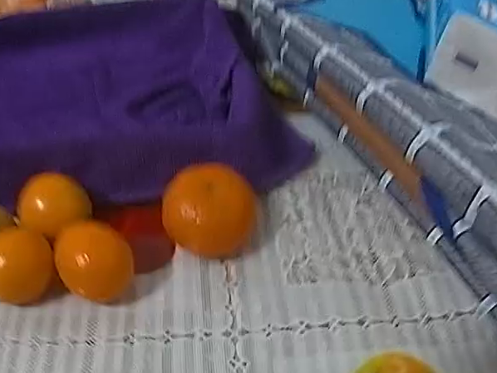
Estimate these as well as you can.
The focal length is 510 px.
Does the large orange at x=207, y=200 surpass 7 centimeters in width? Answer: Nope
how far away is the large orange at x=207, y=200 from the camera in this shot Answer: Close to 21.4 centimeters.
